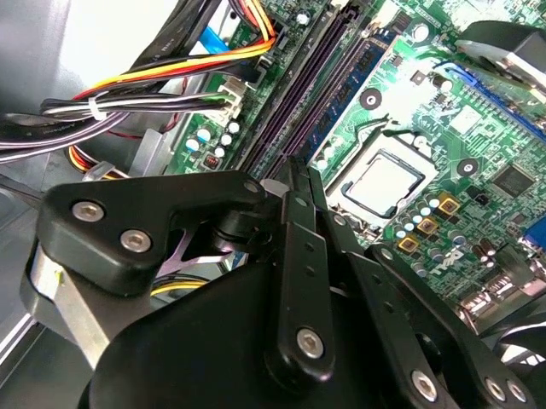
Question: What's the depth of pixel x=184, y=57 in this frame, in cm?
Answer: 13.4 centimeters.

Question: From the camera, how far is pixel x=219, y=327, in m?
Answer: 0.067 meters.

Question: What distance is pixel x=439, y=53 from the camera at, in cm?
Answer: 17.0 centimeters.

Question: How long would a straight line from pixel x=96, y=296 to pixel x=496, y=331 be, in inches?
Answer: 8.8 inches.

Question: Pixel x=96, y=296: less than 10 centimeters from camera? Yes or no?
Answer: Yes.

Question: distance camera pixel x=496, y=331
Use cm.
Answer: 20.1 centimeters.

